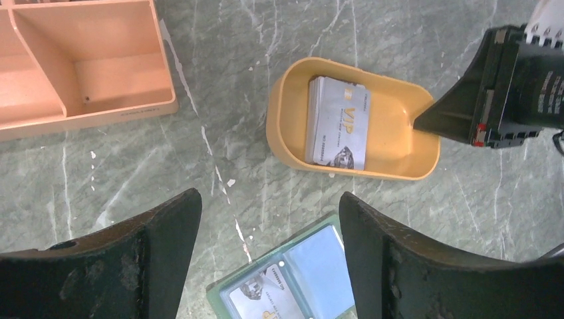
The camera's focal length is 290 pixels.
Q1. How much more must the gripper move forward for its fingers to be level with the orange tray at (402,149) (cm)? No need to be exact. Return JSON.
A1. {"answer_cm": 14}

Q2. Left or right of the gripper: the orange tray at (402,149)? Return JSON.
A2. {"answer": "right"}

